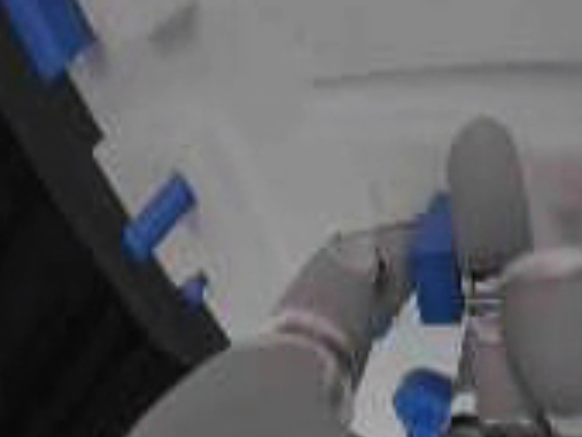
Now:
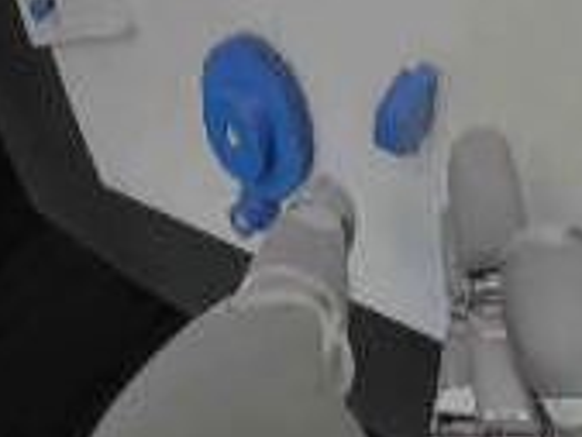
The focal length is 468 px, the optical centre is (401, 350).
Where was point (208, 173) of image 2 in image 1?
[386, 421]
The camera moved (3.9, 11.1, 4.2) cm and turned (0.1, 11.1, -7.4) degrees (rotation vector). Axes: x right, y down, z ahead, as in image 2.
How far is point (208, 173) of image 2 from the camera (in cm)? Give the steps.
Same point in image 1: (386, 421)
Lens distortion: too large to triangulate
Estimated depth ≈ 24.4 cm
